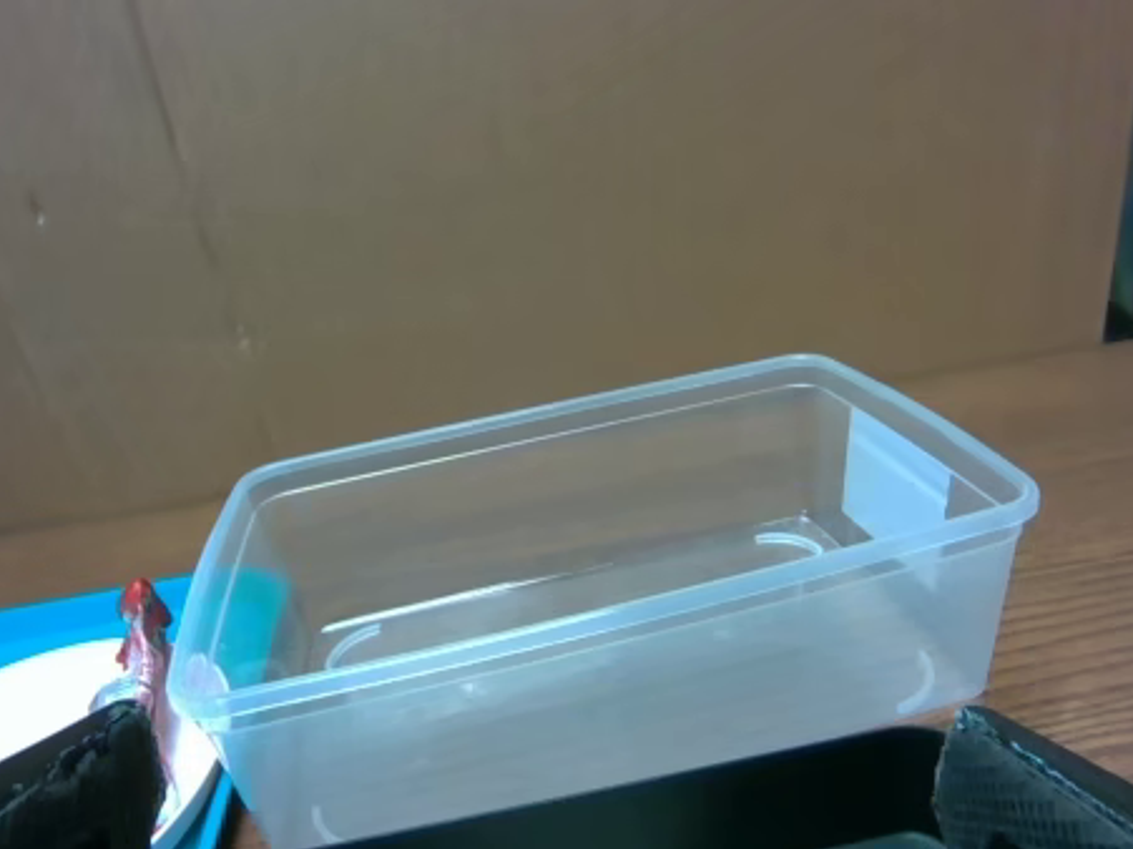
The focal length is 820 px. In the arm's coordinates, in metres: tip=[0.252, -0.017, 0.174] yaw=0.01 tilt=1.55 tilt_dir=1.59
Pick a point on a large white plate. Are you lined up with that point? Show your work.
Large white plate: at (26, 702)
Where the gripper would land, going straight down: below the picture
Gap right in the picture ≈ -0.293 m
Gap up in the picture ≈ 0.238 m
Picture right, in the arm's axes = (cos(yaw), sin(yaw)) = (cos(0.01), sin(0.01)) = (1.000, 0.010)
Picture up, in the arm's axes = (-sin(yaw), cos(yaw)) = (-0.010, 1.000)
Move = gap right * picture right + gap up * picture up = -0.293 * (1.000, 0.010) + 0.238 * (-0.010, 1.000) = (-0.295, 0.235) m
New position = tip + move = (0.252, -0.017) + (-0.295, 0.235) = (-0.043, 0.218) m
Distance to move = sqrt((-0.295)^2 + 0.235^2) = 0.377 m
Lined up (within 0.02 m)? 0.377 >= 0.02, so no
